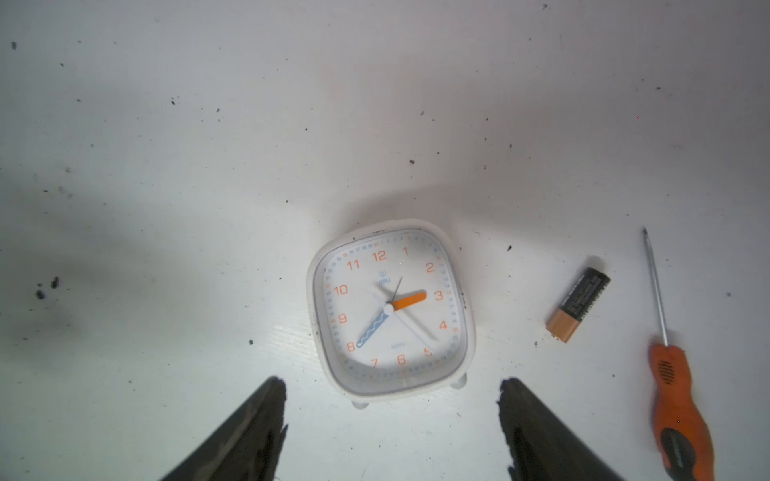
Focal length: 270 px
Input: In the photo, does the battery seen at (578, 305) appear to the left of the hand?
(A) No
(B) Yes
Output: A
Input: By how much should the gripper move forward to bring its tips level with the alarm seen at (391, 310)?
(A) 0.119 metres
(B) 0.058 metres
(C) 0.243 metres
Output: B
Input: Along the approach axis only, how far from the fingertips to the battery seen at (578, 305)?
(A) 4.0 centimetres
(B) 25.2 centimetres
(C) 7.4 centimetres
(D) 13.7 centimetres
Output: C
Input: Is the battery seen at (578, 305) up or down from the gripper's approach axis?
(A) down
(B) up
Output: A
